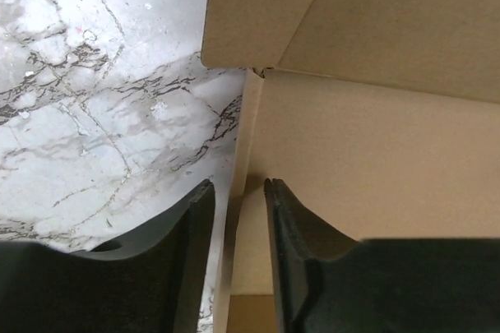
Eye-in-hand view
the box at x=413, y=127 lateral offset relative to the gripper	8 cm right.
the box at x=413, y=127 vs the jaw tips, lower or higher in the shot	Higher.
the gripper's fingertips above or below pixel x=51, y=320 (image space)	Above.
